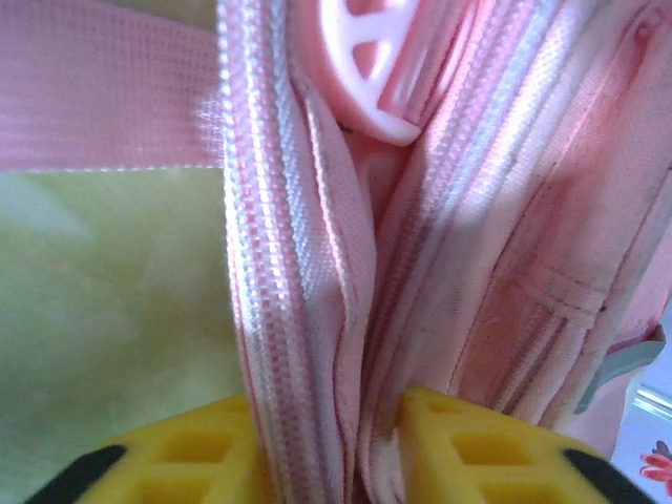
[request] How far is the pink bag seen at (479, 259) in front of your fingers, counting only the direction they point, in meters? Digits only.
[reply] 0.011
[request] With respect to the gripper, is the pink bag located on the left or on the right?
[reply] right
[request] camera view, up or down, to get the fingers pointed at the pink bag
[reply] up
